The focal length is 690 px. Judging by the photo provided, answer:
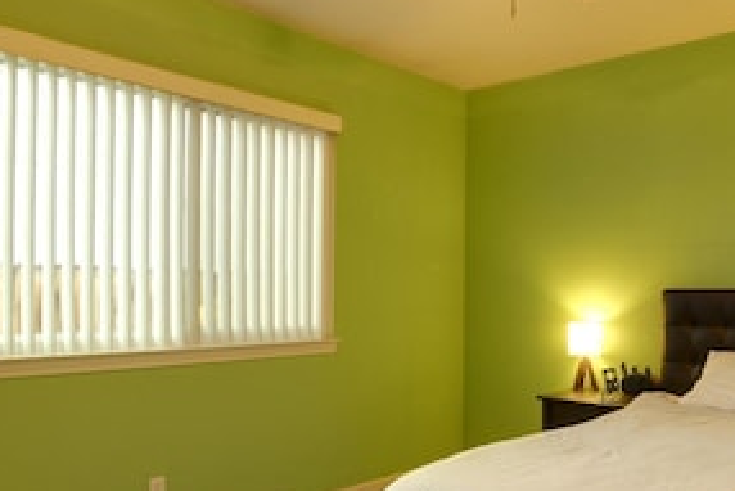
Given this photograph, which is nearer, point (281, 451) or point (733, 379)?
point (733, 379)

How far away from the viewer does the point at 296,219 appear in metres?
3.95

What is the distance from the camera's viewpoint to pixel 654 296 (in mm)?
3810

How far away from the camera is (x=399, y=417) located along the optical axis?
4.36m

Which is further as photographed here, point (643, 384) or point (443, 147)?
point (443, 147)

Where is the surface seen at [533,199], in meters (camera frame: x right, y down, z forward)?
(1.12, -0.30, 4.46)

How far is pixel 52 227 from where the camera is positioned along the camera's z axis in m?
3.12

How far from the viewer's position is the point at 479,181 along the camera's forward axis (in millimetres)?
4800

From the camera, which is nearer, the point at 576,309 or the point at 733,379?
the point at 733,379

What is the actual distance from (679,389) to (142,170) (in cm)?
289

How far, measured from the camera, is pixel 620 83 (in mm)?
4049

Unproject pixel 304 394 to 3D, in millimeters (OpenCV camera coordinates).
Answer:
(-320, 846, 3902)

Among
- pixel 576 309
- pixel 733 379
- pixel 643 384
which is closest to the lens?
pixel 733 379

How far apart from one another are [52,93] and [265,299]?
4.44 feet

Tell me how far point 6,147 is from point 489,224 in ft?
9.25

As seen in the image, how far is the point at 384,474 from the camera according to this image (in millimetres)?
4239

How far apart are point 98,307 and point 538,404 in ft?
8.70

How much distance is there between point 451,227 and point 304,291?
1285mm

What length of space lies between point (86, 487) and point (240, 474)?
2.42ft

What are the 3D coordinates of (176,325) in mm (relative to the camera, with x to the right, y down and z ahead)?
(-881, 399, 3483)

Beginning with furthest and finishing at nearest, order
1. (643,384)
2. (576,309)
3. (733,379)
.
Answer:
(576,309), (643,384), (733,379)

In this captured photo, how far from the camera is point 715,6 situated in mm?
3246

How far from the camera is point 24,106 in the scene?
3.09 metres
